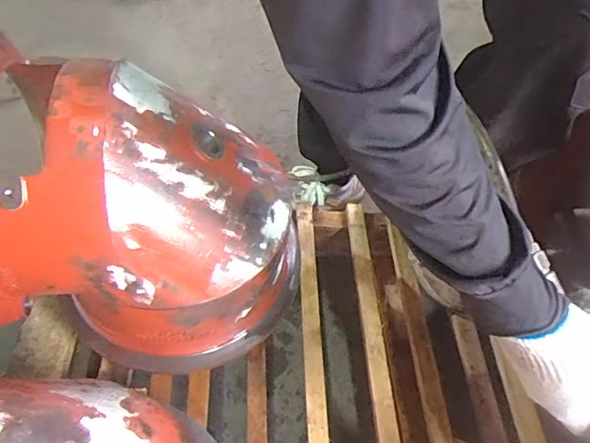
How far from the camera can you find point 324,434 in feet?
1.990

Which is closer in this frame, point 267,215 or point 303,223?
point 267,215

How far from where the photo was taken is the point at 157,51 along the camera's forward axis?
119.5 centimetres

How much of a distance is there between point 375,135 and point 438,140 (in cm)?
4.3

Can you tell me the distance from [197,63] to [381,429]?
99.0cm

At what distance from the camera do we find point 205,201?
0.495m

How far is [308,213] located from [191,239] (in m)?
0.346

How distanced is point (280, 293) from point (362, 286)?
0.151 meters

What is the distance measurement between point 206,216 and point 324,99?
0.238 m

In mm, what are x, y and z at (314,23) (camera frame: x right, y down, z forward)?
(10, -111, 266)

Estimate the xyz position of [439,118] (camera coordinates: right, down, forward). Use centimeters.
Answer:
(9.1, -6.5, 30.7)

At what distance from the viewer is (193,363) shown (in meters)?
0.599

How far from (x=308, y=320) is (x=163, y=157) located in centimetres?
35.0

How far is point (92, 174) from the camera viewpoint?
426mm

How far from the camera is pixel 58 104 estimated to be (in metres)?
0.421

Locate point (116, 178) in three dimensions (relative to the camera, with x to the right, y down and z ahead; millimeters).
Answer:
(-164, -39, 421)

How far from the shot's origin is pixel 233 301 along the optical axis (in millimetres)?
541

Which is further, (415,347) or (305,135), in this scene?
(305,135)

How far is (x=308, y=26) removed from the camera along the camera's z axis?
0.268 meters

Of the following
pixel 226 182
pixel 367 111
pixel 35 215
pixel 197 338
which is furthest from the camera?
pixel 197 338

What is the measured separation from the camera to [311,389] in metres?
0.640

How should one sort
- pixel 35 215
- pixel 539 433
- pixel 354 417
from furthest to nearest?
pixel 354 417, pixel 539 433, pixel 35 215
